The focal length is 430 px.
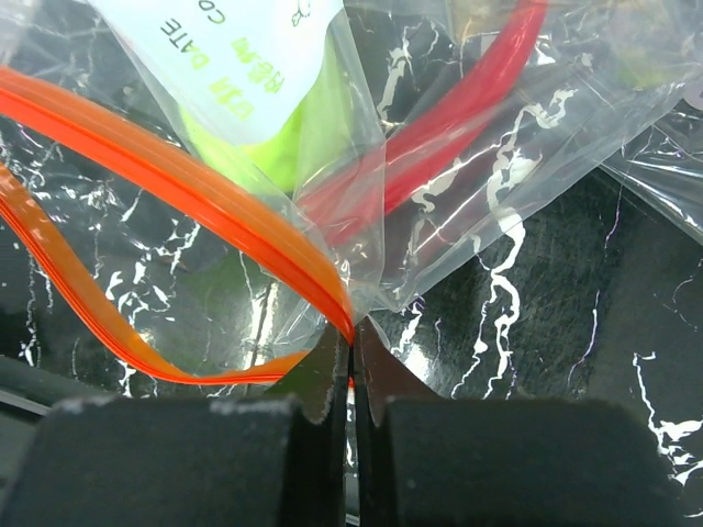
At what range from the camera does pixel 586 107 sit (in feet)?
0.698

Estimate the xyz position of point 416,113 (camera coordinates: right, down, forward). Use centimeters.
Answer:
(3.2, -8.2, 22.8)

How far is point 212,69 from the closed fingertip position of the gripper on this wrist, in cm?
8.8

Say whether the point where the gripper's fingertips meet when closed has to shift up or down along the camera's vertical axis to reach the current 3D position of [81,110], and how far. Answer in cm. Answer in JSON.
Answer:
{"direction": "up", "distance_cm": 5.2}

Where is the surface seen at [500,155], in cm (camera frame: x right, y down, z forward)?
(7.5, -5.9, 22.4)

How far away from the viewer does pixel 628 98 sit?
0.671ft

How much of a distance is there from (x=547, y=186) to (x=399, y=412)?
218 millimetres

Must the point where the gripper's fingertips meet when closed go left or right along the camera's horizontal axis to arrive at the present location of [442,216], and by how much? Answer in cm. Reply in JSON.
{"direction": "right", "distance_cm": 4.9}

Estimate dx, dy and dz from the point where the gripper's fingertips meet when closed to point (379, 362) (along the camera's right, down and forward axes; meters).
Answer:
(0.007, 0.002, -0.051)

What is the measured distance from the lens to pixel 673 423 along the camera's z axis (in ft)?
0.744

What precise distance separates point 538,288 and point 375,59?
150 mm

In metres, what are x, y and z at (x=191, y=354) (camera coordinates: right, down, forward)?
(-0.105, 0.055, 0.274)

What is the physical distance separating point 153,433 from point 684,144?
0.844ft

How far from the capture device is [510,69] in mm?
211

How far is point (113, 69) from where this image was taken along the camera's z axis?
25.6 centimetres

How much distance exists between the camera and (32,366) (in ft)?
0.980

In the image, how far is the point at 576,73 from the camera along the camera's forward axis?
211mm

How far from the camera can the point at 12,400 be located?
0.307 meters

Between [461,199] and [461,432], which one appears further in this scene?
[461,199]

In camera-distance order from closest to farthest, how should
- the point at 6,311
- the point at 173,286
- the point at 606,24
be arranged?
the point at 606,24 < the point at 173,286 < the point at 6,311

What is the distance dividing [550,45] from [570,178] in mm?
66

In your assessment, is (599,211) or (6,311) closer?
(599,211)

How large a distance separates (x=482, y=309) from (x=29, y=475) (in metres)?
0.227

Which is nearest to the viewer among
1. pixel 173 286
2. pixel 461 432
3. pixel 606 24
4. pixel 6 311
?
pixel 461 432

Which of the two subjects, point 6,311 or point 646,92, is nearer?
point 646,92

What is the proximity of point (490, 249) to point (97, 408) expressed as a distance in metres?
0.220

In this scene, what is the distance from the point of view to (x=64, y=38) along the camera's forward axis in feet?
0.840
